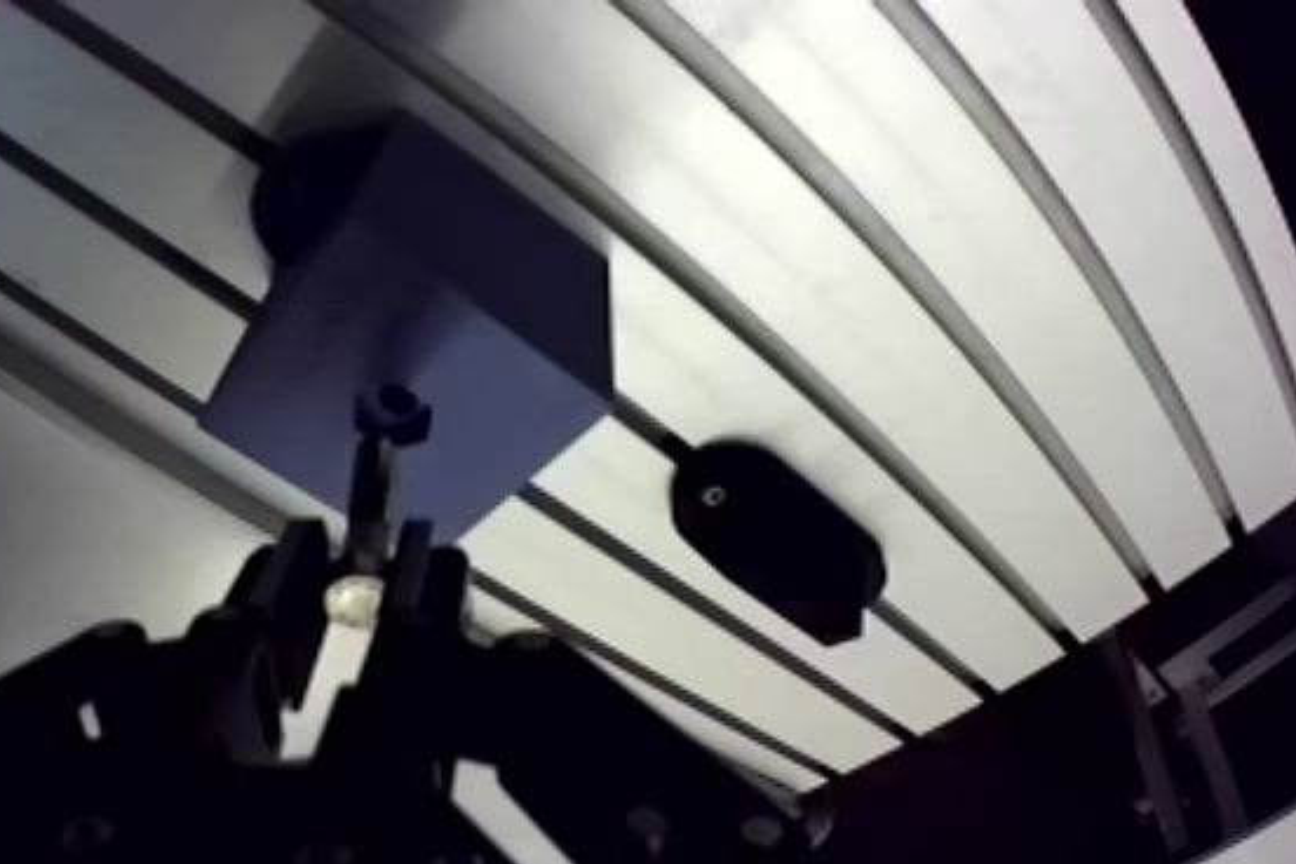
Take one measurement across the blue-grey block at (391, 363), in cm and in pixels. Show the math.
True size ≈ 9.6 cm
Opposite edges: (310, 492), (505, 184)
Apparent size = √((505 - 310)² + (492 - 184)²) = 365 px
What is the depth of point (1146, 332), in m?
0.257
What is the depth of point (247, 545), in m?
0.335
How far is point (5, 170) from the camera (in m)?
0.242
